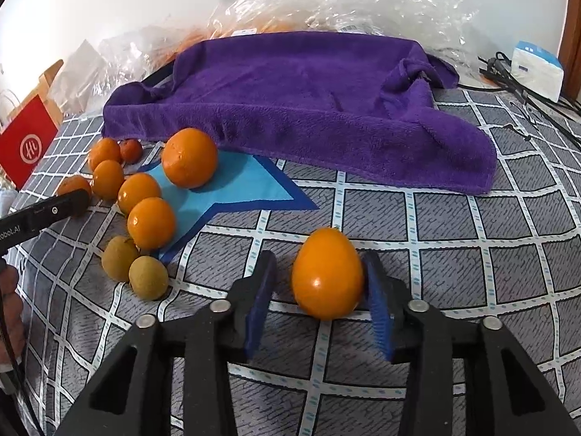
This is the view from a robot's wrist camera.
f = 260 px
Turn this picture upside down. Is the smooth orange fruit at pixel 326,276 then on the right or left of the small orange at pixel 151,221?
left
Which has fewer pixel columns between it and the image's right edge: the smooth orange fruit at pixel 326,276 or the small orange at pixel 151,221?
the smooth orange fruit
